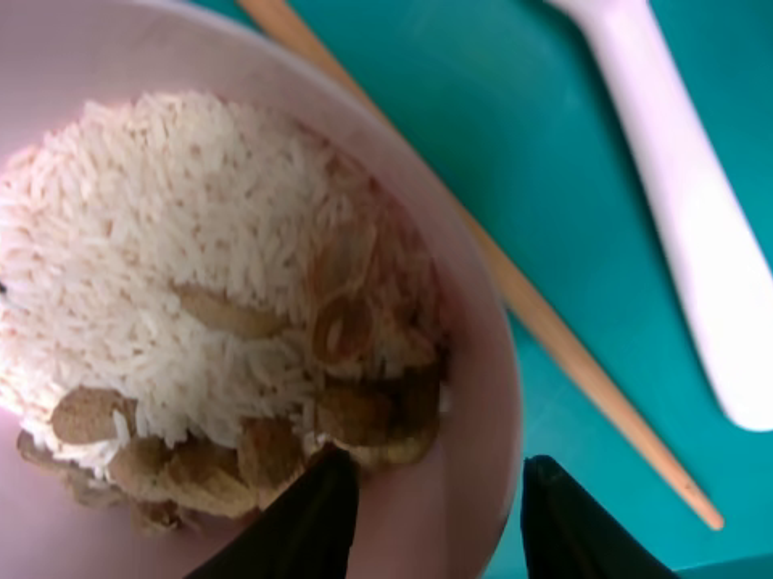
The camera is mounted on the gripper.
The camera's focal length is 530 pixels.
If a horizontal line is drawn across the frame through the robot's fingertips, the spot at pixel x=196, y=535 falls below it.
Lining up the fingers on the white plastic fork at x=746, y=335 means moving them 7 cm right and 1 cm up.
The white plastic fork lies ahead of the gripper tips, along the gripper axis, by 3 cm.
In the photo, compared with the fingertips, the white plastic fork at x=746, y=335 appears higher.
